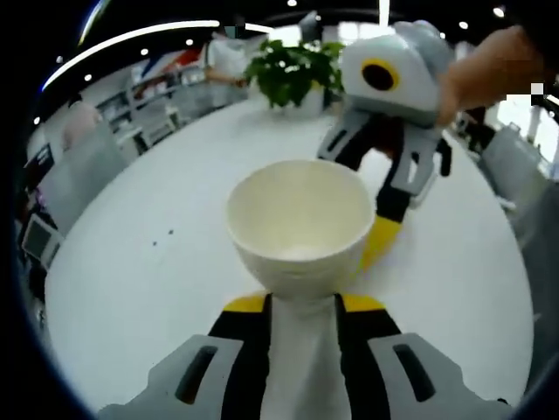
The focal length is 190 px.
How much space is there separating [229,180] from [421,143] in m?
0.30

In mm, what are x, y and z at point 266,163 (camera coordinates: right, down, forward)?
(-63, -103, 357)

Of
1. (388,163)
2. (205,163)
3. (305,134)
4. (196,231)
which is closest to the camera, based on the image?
(196,231)

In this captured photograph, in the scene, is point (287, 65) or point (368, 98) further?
point (287, 65)

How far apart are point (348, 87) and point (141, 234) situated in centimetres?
36.0

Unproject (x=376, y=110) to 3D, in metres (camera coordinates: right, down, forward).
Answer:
(0.067, -0.090, 0.133)

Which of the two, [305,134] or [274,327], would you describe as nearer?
[274,327]

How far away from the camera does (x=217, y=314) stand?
0.15 metres

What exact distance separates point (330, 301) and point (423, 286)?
10.4 centimetres

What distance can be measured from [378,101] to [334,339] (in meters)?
0.20

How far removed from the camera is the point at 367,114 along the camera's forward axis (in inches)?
5.50

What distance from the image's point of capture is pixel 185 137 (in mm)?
598

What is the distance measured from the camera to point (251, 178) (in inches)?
4.09

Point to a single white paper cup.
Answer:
(299, 229)

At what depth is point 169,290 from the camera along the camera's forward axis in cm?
16.9

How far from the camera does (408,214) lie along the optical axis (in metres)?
0.23

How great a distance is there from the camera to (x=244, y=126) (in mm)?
569

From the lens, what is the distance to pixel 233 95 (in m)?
1.04
